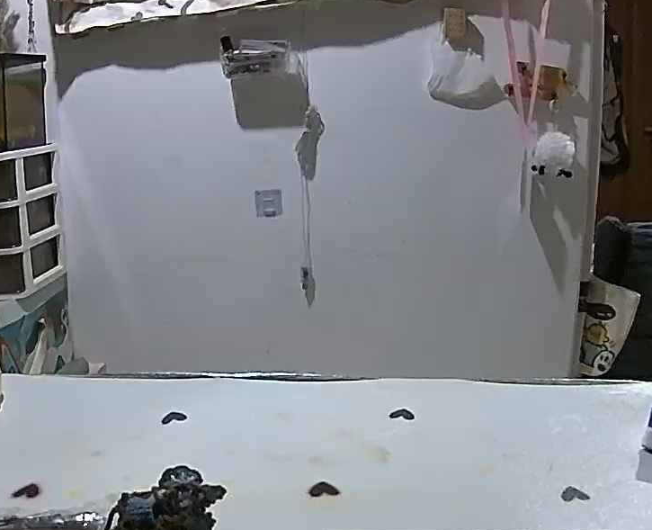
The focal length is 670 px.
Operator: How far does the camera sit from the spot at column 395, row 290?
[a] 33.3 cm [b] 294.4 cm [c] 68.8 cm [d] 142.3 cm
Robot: [d] 142.3 cm
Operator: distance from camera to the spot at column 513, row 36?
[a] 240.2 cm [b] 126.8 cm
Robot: [b] 126.8 cm
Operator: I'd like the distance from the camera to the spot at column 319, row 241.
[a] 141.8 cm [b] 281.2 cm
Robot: [a] 141.8 cm
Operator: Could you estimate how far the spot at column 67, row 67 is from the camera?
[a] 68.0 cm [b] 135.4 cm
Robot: [b] 135.4 cm
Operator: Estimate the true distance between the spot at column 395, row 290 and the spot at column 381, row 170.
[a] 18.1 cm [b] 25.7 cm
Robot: [b] 25.7 cm
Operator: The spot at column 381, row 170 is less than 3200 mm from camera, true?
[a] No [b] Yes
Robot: [b] Yes
